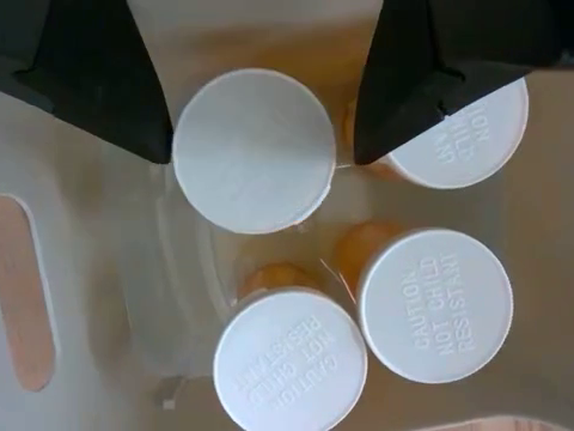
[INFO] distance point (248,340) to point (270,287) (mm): 16
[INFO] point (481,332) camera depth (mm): 104
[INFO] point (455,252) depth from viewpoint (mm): 103
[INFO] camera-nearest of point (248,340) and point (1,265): point (248,340)
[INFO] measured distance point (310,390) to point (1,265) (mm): 145
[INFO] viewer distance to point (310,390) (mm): 106
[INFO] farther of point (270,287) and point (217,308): point (217,308)
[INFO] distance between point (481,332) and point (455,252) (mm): 24
